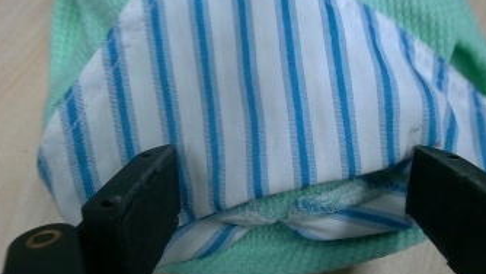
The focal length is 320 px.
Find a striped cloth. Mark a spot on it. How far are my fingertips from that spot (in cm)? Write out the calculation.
Where the fingertips would meet: at (293, 165), depth ≈ 11.4 cm
Striped cloth: at (248, 69), depth ≈ 8.9 cm
Forward = object depth − fingertip depth = 8.9 − 11.4 = -2.5 cm
Right of the fingertips ≈ -1.5 cm
Down from the fingertips ≈ -2.8 cm
Distance = √(forward² + right² + down²) = √((-2.5)² + (-1.5)² + (-2.8)²) = 4.0 cm
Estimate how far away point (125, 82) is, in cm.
9.0
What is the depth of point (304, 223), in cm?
9.1
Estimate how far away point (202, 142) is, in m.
0.089
